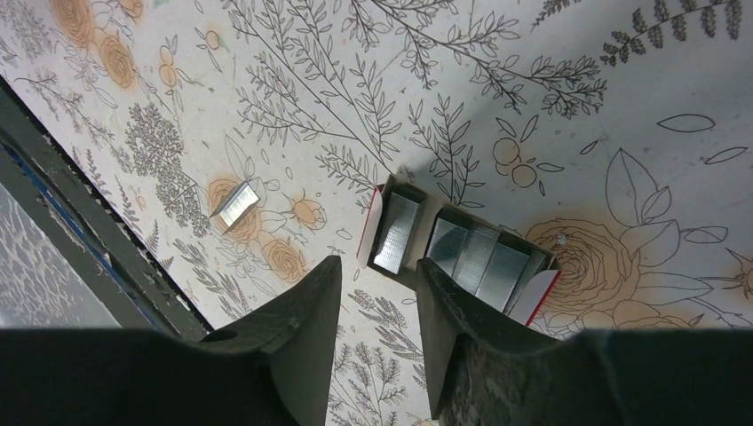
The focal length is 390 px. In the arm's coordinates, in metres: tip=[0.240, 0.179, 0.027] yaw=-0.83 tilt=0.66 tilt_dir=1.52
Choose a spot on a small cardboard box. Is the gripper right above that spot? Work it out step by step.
Small cardboard box: at (529, 292)
Where the gripper would land: (393, 250)
Gap right in the picture ≈ 0.055 m
Gap up in the picture ≈ -0.004 m
Picture right, in the arm's axes = (cos(yaw), sin(yaw)) = (cos(-0.83), sin(-0.83)) = (0.675, -0.738)
Picture up, in the arm's axes = (-sin(yaw), cos(yaw)) = (0.738, 0.675)
Move = gap right × picture right + gap up × picture up = 0.055 × (0.675, -0.738) + (-0.004) × (0.738, 0.675) = (0.034, -0.043) m
New position = tip + move = (0.240, 0.179) + (0.034, -0.043) = (0.274, 0.136) m
Distance to move = √(0.034² + (-0.043)²) = 0.055 m
Lined up (within 0.02 m)? 0.055 ≥ 0.02, so no
